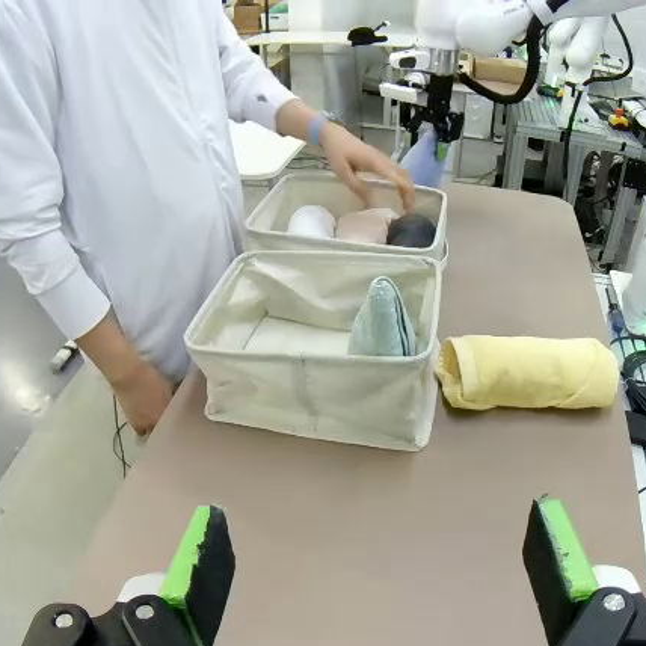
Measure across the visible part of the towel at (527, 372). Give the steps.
True size ≈ 8.8 cm
Edges: (527, 338), (527, 408)
Size in the image = 408 − 338 = 70 px
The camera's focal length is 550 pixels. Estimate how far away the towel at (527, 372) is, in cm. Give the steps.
Depth = focal length × true size ÷ size in the image = 550 × 8.8 ÷ 70 = 69.1 cm
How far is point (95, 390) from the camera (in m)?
1.944
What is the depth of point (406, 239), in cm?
83.8
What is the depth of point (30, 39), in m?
0.473
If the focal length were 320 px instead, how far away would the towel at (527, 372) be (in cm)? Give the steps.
Depth = focal length × true size ÷ size in the image = 320 × 8.8 ÷ 70 = 40.2 cm
